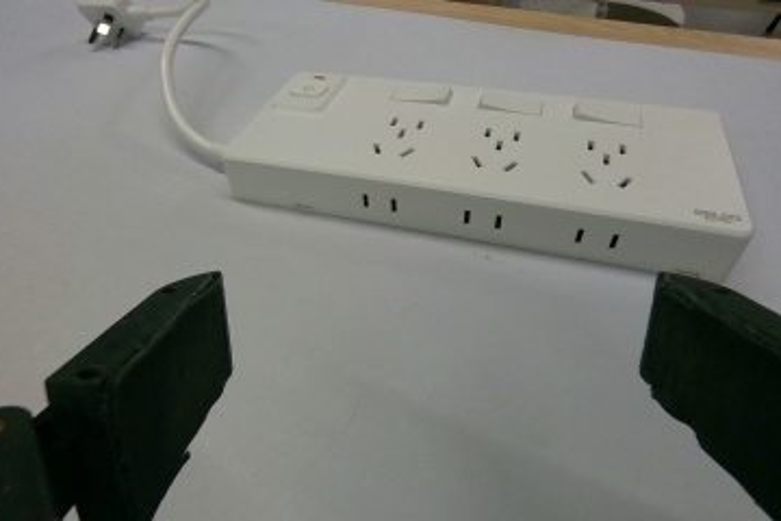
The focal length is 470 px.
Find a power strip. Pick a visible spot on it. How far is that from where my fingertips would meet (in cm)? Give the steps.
Where the fingertips would meet: at (429, 287), depth ≈ 11.2 cm
Power strip: at (487, 163), depth ≈ 19.5 cm
Ahead = object depth - fingertip depth = 19.5 - 11.2 = 8.3 cm
Right of the fingertips ≈ 3.1 cm
Down from the fingertips ≈ -4.6 cm
Straight-line distance = √(ahead² + right² + down²) = √(8.3² + 3.1² + (-4.6)²) = 10.0 cm
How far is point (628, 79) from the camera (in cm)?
29.1
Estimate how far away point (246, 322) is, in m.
0.175
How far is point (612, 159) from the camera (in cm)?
19.3
